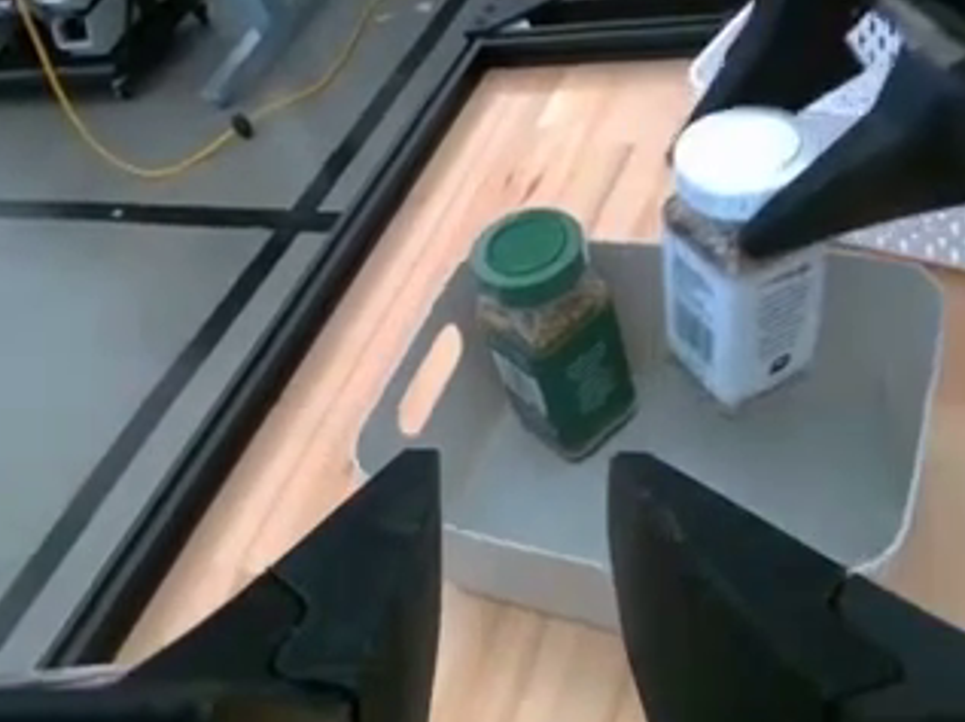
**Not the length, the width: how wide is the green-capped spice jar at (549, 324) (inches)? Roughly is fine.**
2 inches or so.

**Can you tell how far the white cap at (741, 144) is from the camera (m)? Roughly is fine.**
Maybe 0.31 meters.

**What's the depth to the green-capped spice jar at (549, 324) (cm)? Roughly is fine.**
It's roughly 38 centimeters from the lens.

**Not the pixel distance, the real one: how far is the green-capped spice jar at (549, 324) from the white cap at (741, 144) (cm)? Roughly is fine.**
Looks like 11 centimeters.

